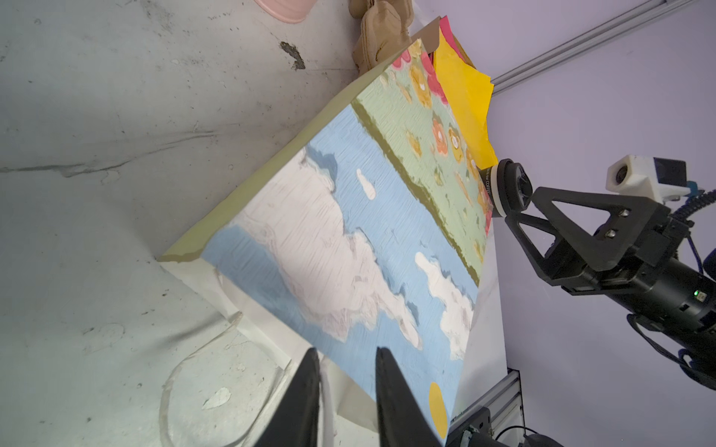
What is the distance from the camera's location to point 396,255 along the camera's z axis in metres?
0.168

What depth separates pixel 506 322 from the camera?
65.7cm

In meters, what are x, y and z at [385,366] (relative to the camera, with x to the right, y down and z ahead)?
(0.011, 0.044, 0.082)

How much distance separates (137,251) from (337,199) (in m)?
0.142

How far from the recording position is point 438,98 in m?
0.270

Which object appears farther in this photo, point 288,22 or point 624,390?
point 624,390

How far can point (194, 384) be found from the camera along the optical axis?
180 mm

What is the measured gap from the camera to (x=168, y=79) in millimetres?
193

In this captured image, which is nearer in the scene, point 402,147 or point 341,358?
point 341,358

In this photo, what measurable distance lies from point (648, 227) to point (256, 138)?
344 mm

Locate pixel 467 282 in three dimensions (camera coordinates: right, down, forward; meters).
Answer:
(0.107, 0.054, 0.233)

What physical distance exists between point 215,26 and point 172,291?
213 mm

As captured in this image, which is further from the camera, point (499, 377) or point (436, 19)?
point (499, 377)

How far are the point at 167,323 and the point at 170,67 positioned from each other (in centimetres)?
17.9

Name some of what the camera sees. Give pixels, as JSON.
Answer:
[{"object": "takeout coffee cup", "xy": [487, 185]}]

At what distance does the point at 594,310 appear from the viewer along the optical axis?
1.773ft

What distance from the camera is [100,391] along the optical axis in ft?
0.489

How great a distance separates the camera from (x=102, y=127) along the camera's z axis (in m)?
0.164
